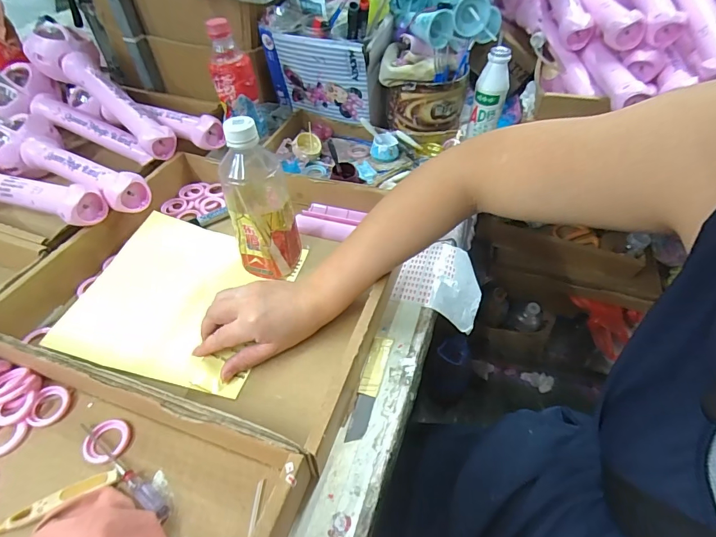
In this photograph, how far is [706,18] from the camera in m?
0.533

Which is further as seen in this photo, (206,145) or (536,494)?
(206,145)

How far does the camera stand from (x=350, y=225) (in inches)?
21.08

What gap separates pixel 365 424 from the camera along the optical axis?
1.212 feet

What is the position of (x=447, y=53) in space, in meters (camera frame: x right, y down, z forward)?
(0.136, -0.329, 0.610)

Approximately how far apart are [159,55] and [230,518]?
723mm

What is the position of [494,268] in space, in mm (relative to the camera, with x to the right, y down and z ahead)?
(306, -1, 894)

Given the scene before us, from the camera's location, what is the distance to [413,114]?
25.28 inches

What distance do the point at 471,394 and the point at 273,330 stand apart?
845 mm

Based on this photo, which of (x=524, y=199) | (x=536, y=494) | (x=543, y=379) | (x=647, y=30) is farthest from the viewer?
(x=543, y=379)

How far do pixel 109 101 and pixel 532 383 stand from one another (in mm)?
1177

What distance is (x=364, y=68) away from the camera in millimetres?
590

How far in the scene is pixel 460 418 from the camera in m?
1.088

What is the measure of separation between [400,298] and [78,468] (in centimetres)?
34.6

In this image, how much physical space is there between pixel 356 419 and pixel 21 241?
43.9 cm

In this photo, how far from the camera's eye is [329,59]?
0.593 m

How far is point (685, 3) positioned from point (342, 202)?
56.1 centimetres

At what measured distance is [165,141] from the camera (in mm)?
575

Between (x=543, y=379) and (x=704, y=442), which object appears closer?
(x=704, y=442)

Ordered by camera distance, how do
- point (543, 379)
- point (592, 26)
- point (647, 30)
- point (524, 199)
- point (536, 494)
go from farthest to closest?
1. point (543, 379)
2. point (592, 26)
3. point (647, 30)
4. point (536, 494)
5. point (524, 199)

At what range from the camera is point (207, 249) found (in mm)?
517

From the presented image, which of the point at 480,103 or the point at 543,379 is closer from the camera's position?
the point at 480,103

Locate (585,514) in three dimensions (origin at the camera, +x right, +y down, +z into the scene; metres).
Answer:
(0.173, 0.187, 0.304)
